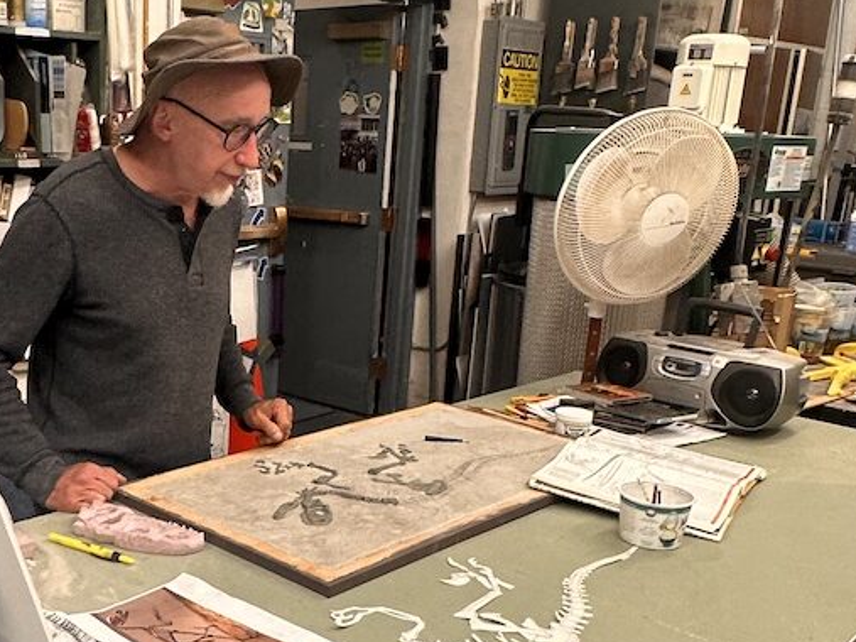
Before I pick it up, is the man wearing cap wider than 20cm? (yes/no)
yes
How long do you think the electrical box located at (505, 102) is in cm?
54cm
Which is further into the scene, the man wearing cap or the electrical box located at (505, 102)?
the electrical box
